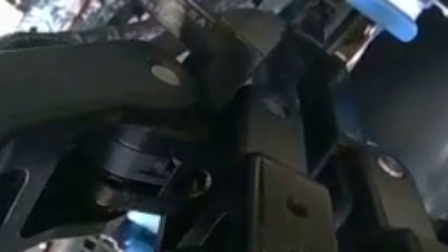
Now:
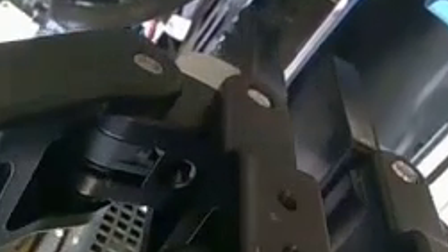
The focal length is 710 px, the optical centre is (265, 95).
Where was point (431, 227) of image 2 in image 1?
on the gripper
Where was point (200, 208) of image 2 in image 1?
on the gripper
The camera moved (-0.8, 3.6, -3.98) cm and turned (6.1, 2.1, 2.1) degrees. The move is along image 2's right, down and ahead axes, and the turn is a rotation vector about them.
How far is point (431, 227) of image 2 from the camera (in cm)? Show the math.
In image 1: it moves with the camera, so can't triangulate
Depth by eye ≈ 11.2 cm
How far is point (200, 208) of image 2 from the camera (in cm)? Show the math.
In image 1: it moves with the camera, so can't triangulate
Depth by eye ≈ 10.6 cm
